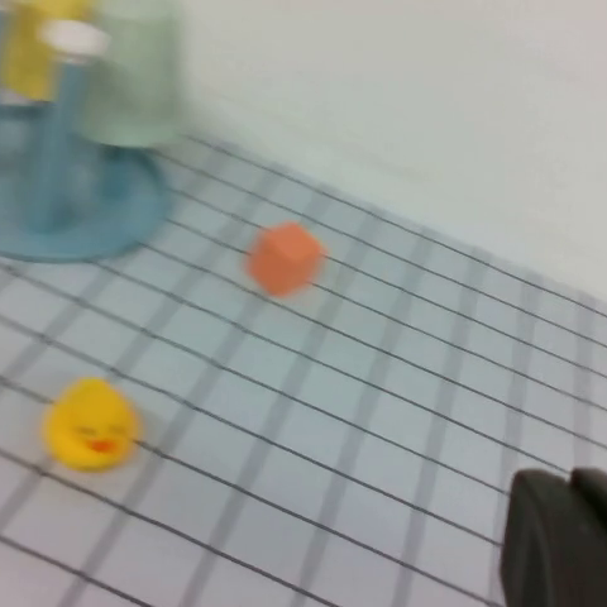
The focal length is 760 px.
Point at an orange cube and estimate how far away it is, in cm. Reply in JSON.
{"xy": [285, 259], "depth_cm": 51.8}
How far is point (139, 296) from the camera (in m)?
0.492
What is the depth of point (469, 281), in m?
0.616
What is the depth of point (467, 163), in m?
0.621
